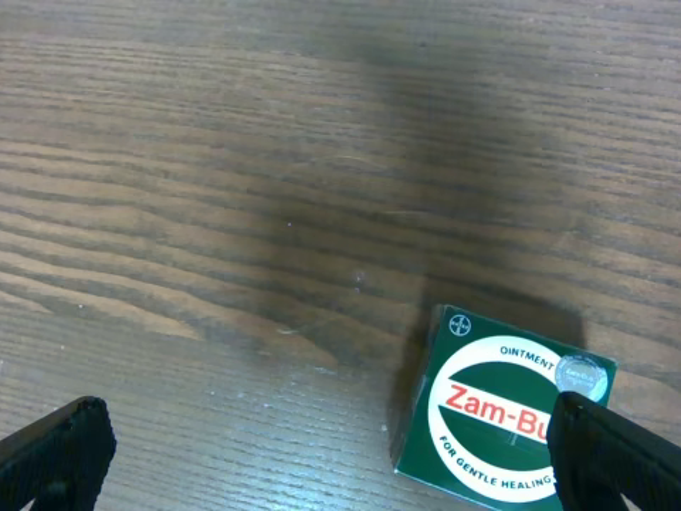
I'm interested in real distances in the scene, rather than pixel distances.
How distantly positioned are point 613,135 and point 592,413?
170 mm

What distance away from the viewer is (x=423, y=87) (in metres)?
0.217

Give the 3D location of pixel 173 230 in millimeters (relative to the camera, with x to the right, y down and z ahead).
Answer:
(-77, -11, 209)

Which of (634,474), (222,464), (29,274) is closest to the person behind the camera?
(634,474)

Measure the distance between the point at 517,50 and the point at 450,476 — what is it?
0.187 metres

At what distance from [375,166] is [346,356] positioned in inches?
3.35

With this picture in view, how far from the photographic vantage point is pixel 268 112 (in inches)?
8.59

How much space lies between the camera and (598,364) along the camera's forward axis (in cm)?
16.3

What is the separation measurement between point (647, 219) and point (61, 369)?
262 mm

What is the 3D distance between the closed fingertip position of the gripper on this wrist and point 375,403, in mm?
99

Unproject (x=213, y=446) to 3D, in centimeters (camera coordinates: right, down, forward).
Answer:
(-5.3, 8.0, 18.9)

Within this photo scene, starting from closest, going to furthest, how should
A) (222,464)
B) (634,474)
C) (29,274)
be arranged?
(634,474), (222,464), (29,274)

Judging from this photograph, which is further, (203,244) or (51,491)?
(203,244)

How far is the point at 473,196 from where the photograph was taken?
0.205 meters

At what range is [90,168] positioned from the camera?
0.218 m

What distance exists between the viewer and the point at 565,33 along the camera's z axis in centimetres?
21.8

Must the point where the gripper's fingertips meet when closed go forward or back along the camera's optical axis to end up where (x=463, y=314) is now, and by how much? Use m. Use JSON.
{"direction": "forward", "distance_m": 0.075}

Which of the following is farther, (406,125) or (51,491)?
(406,125)

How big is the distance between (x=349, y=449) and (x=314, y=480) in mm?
19

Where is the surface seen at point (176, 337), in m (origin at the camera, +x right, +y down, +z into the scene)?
(-0.072, 0.036, 0.199)

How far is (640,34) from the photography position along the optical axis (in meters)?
0.216

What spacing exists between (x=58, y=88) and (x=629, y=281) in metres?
0.282

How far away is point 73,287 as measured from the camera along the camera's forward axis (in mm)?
206

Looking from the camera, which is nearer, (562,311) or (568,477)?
(568,477)

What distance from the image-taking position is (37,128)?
224 mm

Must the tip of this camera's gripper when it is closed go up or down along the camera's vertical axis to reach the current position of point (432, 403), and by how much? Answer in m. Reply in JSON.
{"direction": "down", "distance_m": 0.018}

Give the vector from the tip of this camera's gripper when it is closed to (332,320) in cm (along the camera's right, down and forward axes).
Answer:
(0.2, -0.7, 10.1)
